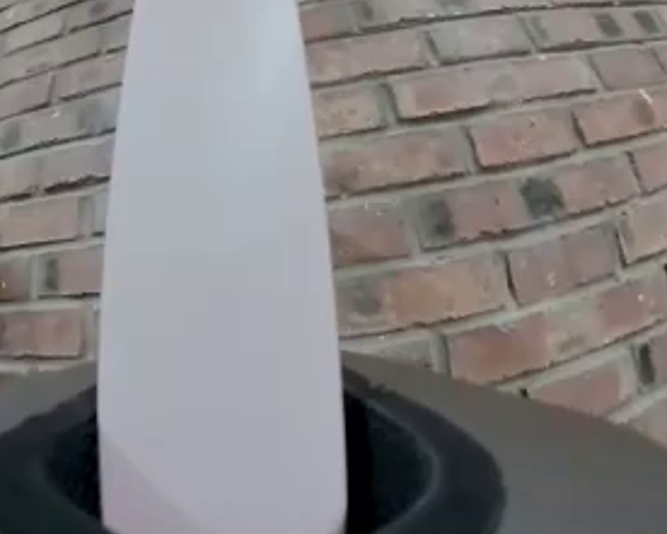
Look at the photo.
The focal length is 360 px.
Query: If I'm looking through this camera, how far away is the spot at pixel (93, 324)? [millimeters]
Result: 290 millimeters
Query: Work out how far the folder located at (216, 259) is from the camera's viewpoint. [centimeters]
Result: 7.7 centimeters
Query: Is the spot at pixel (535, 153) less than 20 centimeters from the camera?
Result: no
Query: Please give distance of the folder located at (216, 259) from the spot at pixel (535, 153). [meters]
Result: 0.341 meters
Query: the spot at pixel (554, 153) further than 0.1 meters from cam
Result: yes
